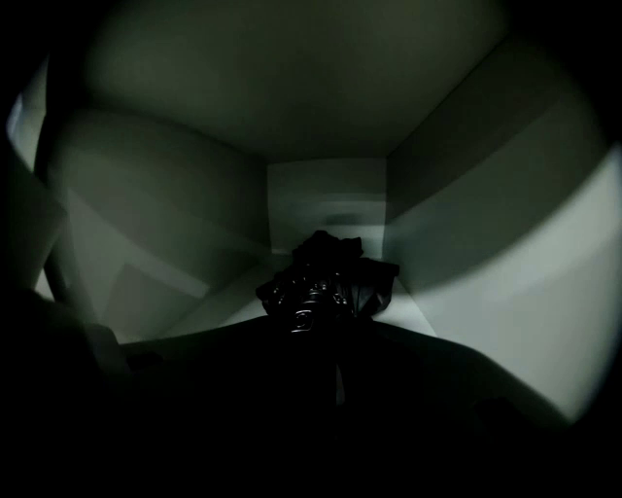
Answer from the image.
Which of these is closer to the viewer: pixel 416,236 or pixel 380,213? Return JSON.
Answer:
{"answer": "pixel 416,236"}
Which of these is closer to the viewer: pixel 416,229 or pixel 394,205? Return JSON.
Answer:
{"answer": "pixel 416,229"}
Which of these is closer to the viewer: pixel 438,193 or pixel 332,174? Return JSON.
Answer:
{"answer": "pixel 438,193"}
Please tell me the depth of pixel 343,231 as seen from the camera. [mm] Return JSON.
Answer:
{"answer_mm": 330}
